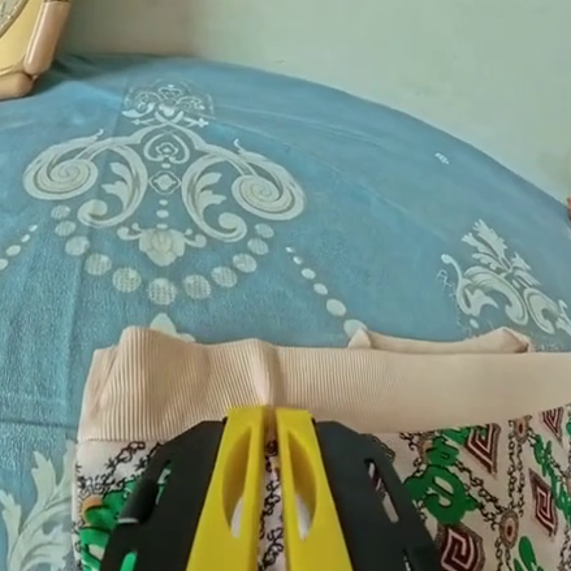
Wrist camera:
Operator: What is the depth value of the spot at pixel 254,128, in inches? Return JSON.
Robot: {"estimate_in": 17.7}
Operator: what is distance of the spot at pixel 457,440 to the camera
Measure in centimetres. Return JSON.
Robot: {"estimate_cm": 23.9}
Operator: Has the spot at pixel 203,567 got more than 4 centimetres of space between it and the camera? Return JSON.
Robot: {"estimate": true}
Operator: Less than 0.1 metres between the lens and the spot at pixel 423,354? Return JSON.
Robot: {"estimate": false}
